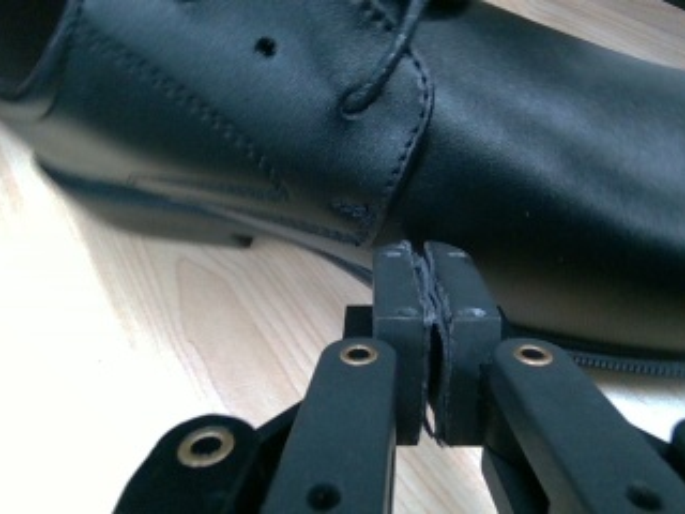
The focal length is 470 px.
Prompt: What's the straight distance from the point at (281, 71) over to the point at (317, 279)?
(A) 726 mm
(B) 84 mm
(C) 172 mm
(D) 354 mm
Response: B

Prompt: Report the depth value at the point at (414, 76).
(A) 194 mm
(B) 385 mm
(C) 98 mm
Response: C

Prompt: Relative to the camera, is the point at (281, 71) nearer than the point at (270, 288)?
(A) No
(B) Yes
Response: B

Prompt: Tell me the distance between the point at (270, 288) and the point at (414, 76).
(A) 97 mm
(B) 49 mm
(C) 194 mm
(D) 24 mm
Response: A

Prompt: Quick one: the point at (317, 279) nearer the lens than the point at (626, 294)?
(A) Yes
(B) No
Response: B

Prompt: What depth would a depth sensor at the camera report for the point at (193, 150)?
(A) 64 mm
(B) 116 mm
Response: B

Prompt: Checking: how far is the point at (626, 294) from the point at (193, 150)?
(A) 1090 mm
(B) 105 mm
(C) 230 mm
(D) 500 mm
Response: B

